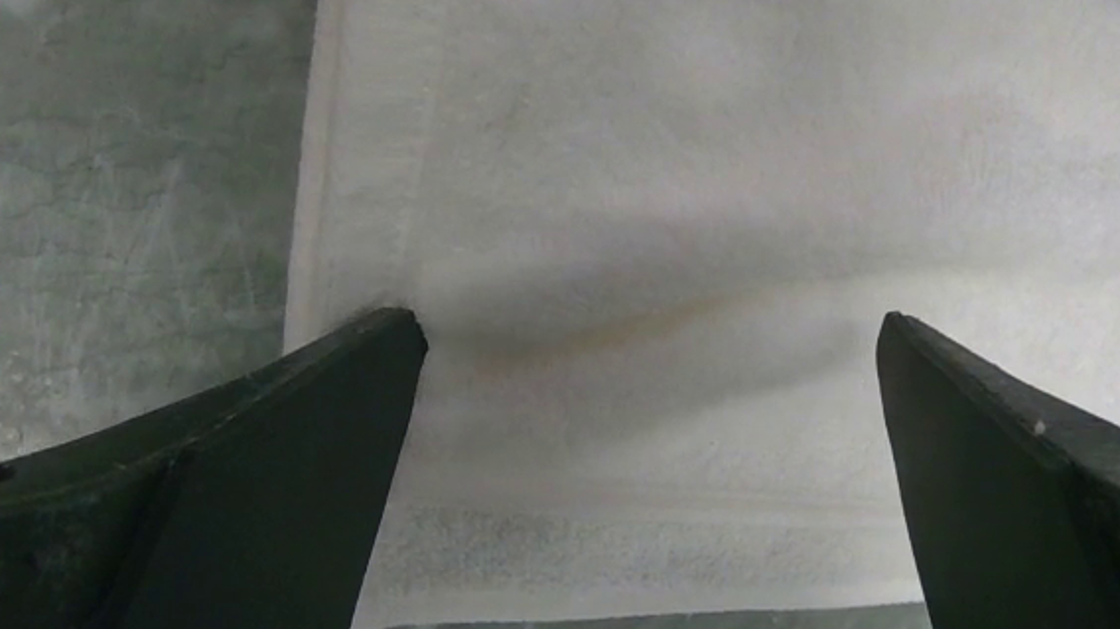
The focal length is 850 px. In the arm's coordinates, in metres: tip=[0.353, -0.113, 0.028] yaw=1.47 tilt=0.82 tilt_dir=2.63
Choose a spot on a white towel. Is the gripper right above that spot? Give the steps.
White towel: at (724, 115)
Going straight down, the gripper lands at: (616, 311)
Error right in the image ≈ 0.021 m
Error up in the image ≈ 0.037 m
Image right, in the arm's axes = (cos(yaw), sin(yaw)) = (cos(1.47), sin(1.47)) = (0.101, 0.995)
Image up, in the arm's axes = (-sin(yaw), cos(yaw)) = (-0.995, 0.101)
Move = error right * image right + error up * image up = 0.021 * (0.101, 0.995) + 0.037 * (-0.995, 0.101) = (-0.035, 0.025) m
Target = tip + move = (0.353, -0.113) + (-0.035, 0.025) = (0.318, -0.088) m
Length of the move = sqrt((-0.035)^2 + 0.025^2) = 0.043 m
Lined up (within 0.02 m)? 0.043 >= 0.02, so no
